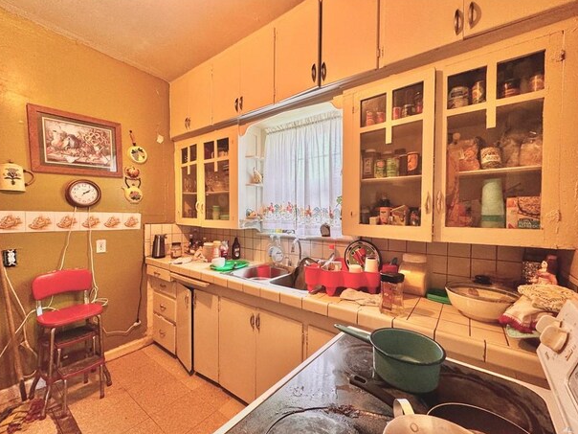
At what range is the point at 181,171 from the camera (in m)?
2.53

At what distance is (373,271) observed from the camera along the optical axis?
4.31 ft

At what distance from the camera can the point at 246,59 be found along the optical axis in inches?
69.8

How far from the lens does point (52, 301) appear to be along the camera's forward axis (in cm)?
183

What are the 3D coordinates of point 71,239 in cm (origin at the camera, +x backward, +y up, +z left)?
(-192, -18, 171)

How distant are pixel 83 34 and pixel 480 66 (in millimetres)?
2616

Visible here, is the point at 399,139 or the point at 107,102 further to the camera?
the point at 107,102

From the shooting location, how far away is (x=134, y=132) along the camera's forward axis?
89.1 inches

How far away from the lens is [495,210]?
106 centimetres

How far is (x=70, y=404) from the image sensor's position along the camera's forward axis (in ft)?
5.30

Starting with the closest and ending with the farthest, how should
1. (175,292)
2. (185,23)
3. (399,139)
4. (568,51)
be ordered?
(568,51) → (399,139) → (185,23) → (175,292)

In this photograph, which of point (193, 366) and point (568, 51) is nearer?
point (568, 51)

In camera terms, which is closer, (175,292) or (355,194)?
(355,194)

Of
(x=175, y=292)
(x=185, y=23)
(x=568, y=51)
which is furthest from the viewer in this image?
(x=175, y=292)

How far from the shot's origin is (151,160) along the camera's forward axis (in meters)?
2.39

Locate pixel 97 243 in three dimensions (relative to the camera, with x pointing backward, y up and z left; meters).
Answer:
(-2.04, -0.23, 1.60)

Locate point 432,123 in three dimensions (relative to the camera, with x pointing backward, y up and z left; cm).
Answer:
(-112, 43, -66)

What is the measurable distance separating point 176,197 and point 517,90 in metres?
2.66

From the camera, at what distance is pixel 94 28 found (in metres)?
1.80

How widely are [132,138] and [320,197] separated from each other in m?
1.80

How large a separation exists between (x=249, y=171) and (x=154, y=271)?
4.13 feet

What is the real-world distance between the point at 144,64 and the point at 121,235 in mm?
1546

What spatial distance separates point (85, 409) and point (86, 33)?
2.65m
